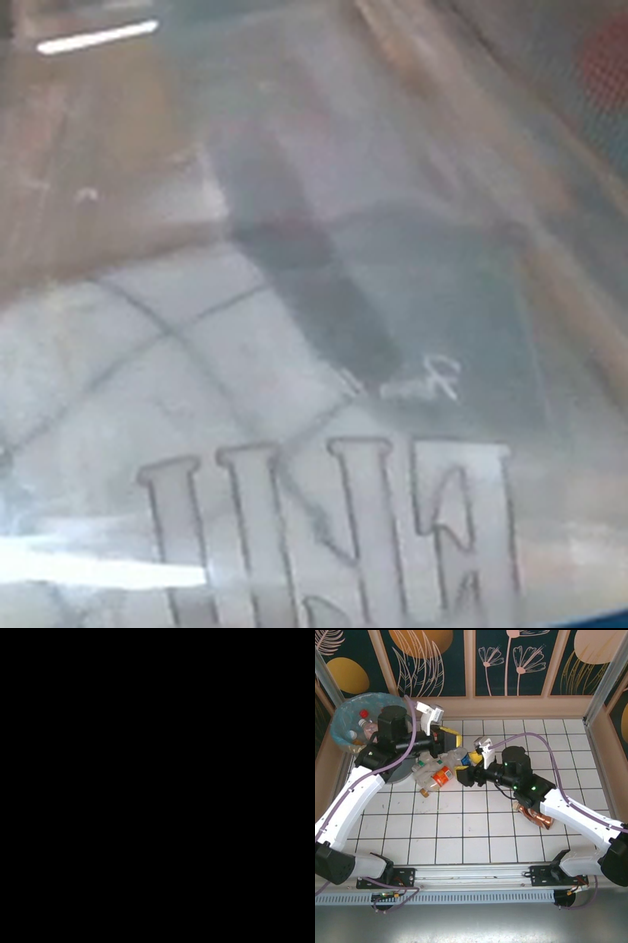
Need depth of the point at (36, 131) from the camera. A rough figure will do. Say it as you would aloud. -> seven centimetres
If you stretched a string from the point at (163, 407) straight to the point at (36, 131), how long would it be? A rough figure will do. Say it as you would aloud. -> two centimetres
Tell me the distance from the viewpoint to the point at (226, 299). A rough figure will do. Say it as you would aloud. -> seven centimetres
how far away is the point at (163, 407) from the camera in this shot
A rough figure will do. Say it as you would aloud. -> six centimetres
What's the depth of the point at (8, 93) in this frame? A rough figure will do. Say it as you would aloud. -> seven centimetres
